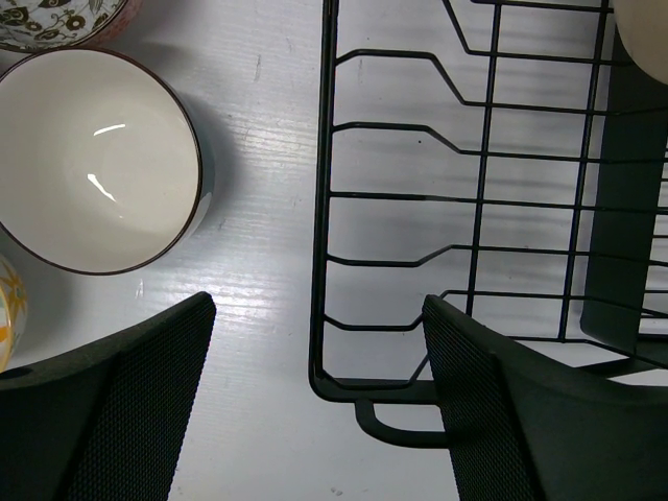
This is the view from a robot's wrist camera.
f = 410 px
What distance lies between the patterned greyish bowl at (33, 25) and the tips of the gripper, in centimeters? About 23.7 cm straight-line.
what depth is the dish rack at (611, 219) at
Give it in centimeters. About 26.2 cm from the camera.
Relative to my fingertips, how far to the side is the dish rack, in centimeters? From here, 18.5 cm right.
